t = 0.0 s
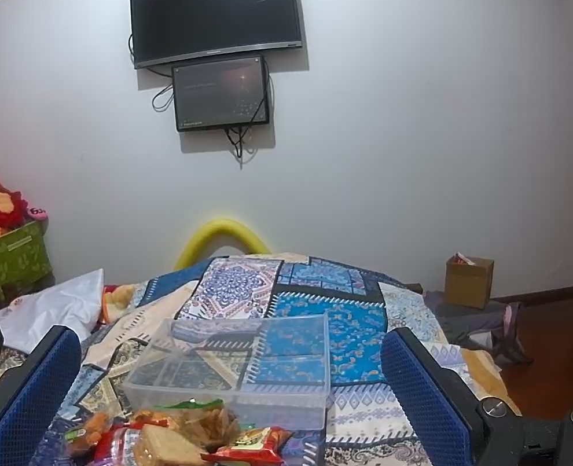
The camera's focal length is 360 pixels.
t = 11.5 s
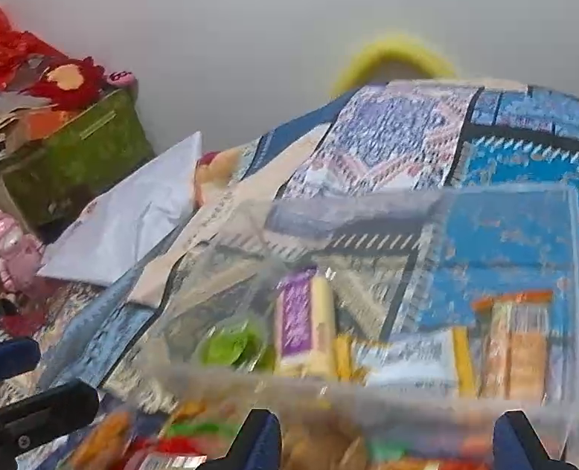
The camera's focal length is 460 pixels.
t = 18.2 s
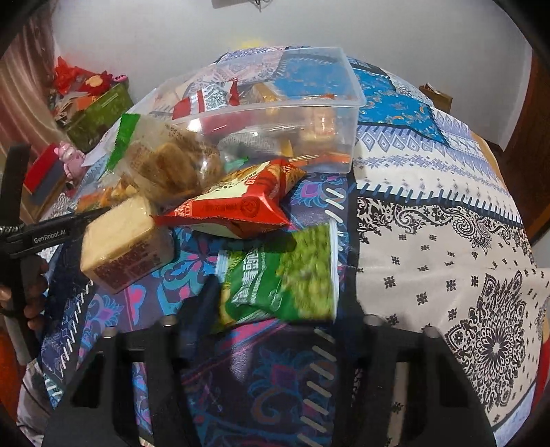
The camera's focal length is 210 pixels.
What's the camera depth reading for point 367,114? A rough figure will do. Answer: 0.2 m
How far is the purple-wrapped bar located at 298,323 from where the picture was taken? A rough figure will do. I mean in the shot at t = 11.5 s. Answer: 0.3 m
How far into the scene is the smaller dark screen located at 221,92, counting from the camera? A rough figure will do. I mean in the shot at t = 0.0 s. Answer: 1.4 m
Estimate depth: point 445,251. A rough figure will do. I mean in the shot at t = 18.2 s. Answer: 0.1 m
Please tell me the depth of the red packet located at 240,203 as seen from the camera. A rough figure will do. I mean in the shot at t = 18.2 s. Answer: 0.1 m
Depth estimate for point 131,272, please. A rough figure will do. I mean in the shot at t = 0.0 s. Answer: 1.7 m
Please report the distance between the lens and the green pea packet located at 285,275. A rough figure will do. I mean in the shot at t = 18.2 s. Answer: 0.1 m
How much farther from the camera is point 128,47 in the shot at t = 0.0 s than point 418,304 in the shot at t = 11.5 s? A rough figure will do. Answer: 1.1 m
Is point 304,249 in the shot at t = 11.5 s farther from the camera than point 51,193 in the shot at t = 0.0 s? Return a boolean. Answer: false
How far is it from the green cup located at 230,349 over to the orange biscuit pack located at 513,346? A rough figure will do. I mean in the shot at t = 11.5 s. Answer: 0.2 m
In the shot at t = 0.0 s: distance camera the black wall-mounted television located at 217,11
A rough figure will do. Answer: 1.3 m
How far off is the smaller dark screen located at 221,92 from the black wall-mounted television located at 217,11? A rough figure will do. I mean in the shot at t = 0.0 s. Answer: 0.4 m
